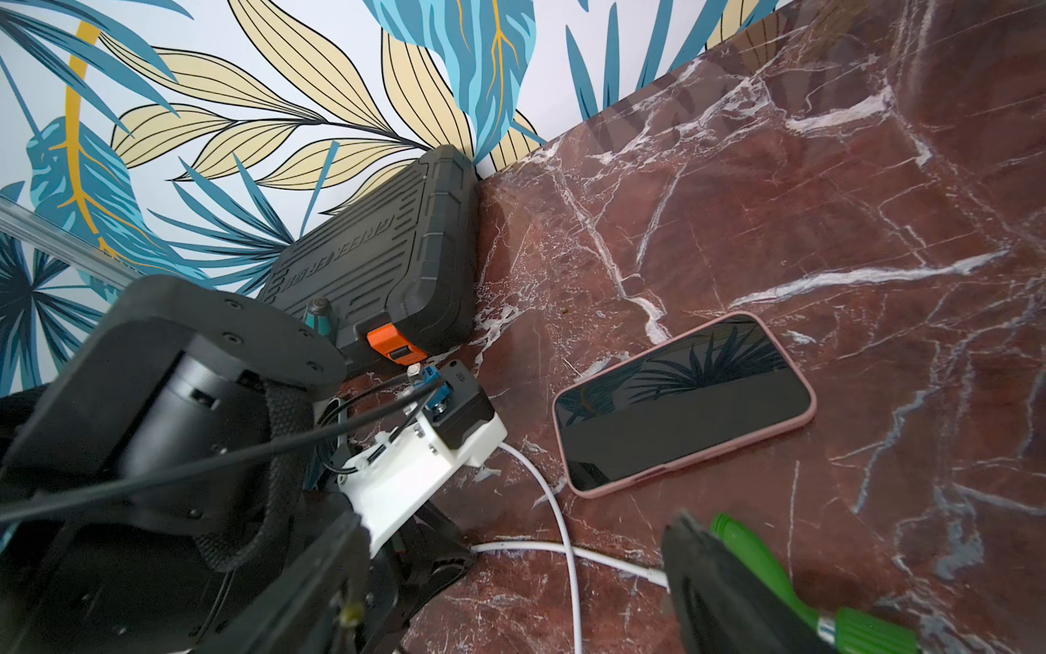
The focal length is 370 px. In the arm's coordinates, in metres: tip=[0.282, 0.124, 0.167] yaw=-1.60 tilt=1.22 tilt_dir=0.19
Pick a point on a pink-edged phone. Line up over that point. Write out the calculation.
Pink-edged phone: at (713, 391)
Spot straight below the gripper: (662, 596)
Gap right in the picture ≈ 0.057 m
Gap up in the picture ≈ 0.095 m
Picture right, in the arm's axes = (cos(yaw), sin(yaw)) = (cos(-1.60), sin(-1.60)) = (-0.029, -1.000)
Picture up, in the arm's axes = (-sin(yaw), cos(yaw)) = (1.000, -0.029)
Move = gap right * picture right + gap up * picture up = 0.057 * (-0.029, -1.000) + 0.095 * (1.000, -0.029) = (0.093, -0.060) m
Goal = tip + move = (0.282, 0.124) + (0.093, -0.060) = (0.375, 0.064) m
Distance to move = sqrt(0.093^2 + (-0.060)^2) = 0.111 m
Lined up before moving (within 0.02 m)? 0.111 >= 0.02, so no
